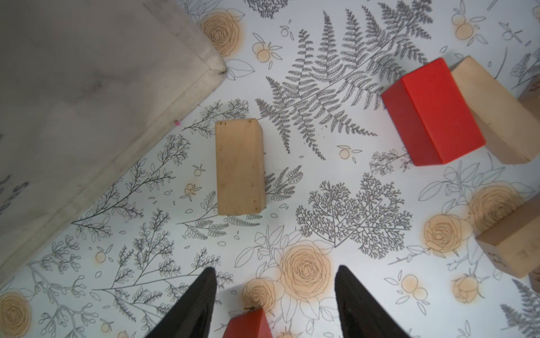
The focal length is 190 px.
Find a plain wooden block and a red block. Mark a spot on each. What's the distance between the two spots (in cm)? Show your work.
Plain wooden block: at (239, 134), depth ≈ 12.7 cm
Red block: at (424, 102), depth ≈ 12.0 cm
Gap in the image plane ≈ 12.0 cm
Depth gap = 12.7 − 12.0 = 0.7 cm
Straight-line distance = √(gap in the image plane² + depth gap²) = √(12.0² + 0.7²) = 12.0 cm
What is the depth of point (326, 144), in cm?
15.1
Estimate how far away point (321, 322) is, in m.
0.15
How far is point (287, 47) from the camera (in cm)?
15.6
